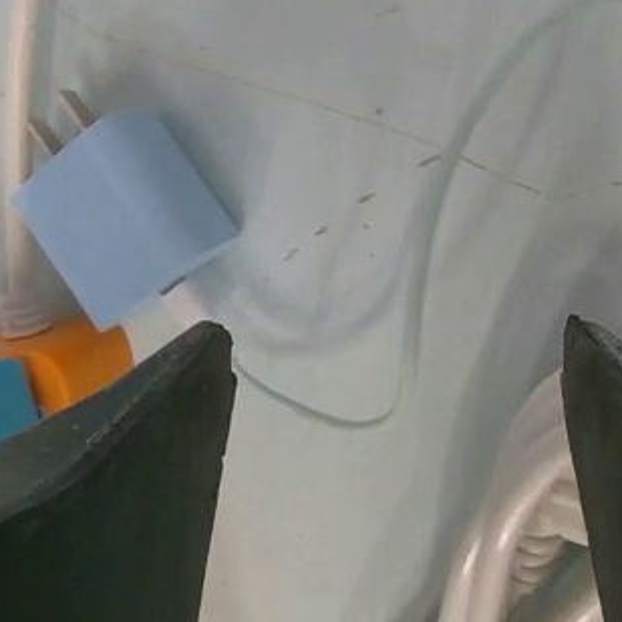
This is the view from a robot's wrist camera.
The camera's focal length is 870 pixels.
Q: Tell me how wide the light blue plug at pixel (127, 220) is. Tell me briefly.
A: Looks like 4.3 cm.
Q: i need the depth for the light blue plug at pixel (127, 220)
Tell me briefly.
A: Somewhere near 21.0 cm.
